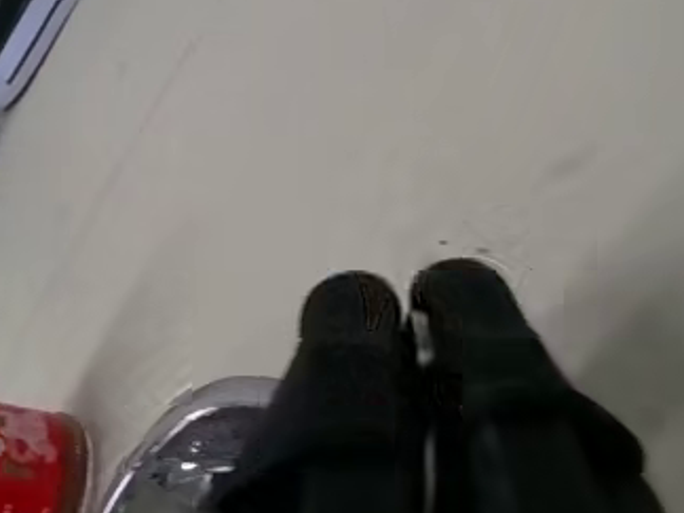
| depth reading for the point at (x=554, y=47) | 14.8 cm. |
| d(the point at (x=169, y=364), the point at (x=93, y=321)) | 8.1 cm. |
| the point at (x=169, y=364) depth (from camera) | 24.3 cm. |
| nearer the camera, the point at (x=93, y=321) or the point at (x=237, y=292) | The point at (x=237, y=292). |
| depth offset the point at (x=163, y=191) relative to the point at (x=560, y=98) | 15.0 cm. |
| the point at (x=212, y=313) depth (from camera) | 23.0 cm. |
| the point at (x=212, y=313)–the point at (x=554, y=47) distance | 12.1 cm. |
| the point at (x=560, y=98) distance from the point at (x=237, y=292) | 10.8 cm. |
